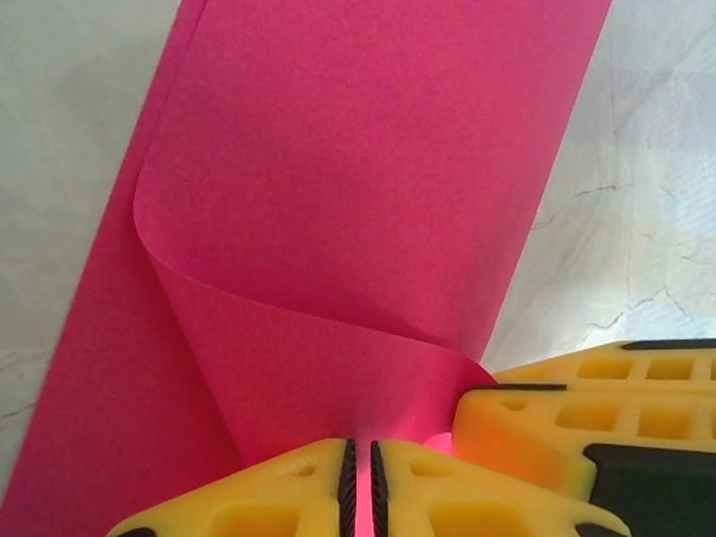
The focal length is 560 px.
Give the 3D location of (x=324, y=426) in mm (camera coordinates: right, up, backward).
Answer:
(-6, -27, -97)

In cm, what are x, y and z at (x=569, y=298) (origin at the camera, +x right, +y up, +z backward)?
(6.2, -0.9, -16.4)

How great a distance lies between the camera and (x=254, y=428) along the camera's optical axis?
0.090 metres

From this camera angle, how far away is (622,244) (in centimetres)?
18.2

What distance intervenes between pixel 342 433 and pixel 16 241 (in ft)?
0.200

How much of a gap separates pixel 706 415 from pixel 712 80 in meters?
0.159

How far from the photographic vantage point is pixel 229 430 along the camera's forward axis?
0.288 feet

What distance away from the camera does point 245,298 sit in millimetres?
83

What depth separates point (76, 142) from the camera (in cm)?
6.2

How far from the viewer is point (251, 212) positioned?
81 mm

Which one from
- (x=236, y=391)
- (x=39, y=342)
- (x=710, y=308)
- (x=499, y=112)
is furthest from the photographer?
(x=710, y=308)

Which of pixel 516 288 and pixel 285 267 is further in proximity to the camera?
pixel 516 288

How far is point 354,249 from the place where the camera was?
9.6 cm

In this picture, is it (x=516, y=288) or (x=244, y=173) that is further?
(x=516, y=288)

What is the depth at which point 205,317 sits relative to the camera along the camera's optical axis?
0.259 ft

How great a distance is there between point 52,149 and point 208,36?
2.3 cm

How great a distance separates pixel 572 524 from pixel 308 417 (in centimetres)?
4.5
